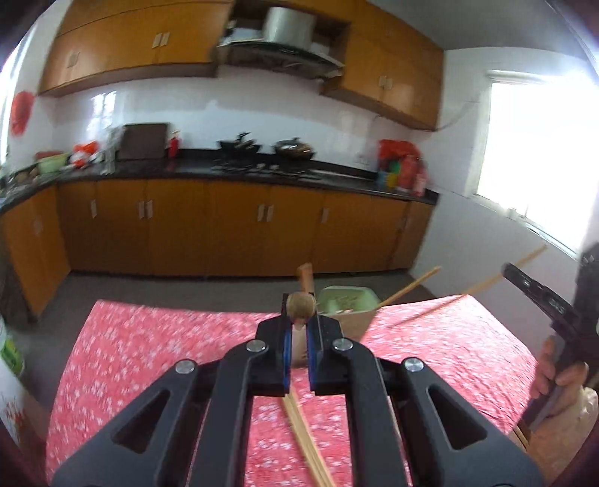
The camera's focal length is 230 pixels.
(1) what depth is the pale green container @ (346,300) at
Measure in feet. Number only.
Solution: 1.3
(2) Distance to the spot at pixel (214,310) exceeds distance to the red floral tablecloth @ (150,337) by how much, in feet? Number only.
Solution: 3.1
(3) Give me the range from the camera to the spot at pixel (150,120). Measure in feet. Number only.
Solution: 4.4
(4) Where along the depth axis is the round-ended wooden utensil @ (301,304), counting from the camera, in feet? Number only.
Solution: 0.3
